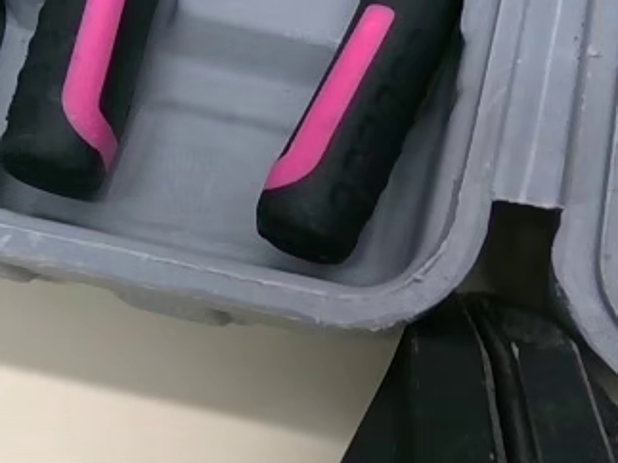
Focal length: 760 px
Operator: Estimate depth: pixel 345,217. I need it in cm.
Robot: 8.5 centimeters
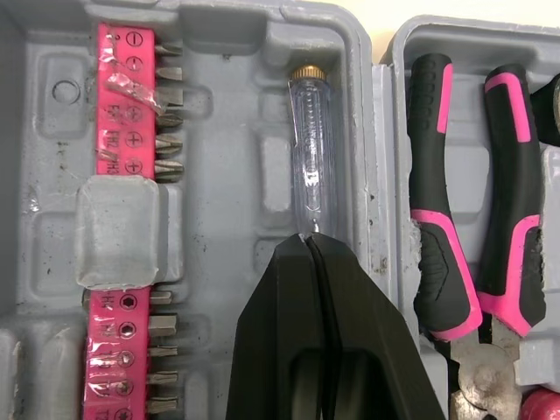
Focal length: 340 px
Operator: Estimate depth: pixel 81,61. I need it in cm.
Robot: 10.9 centimeters
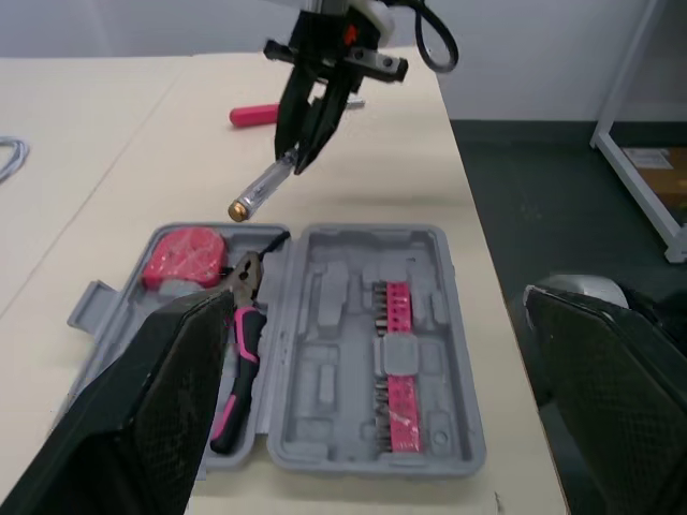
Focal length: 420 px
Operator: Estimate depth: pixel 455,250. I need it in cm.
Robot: 36.0 centimeters
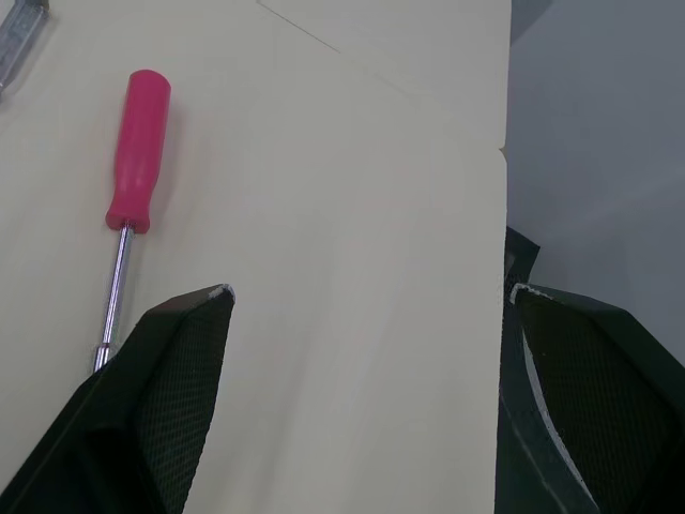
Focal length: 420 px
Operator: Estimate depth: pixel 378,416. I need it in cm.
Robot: 21.6 centimeters
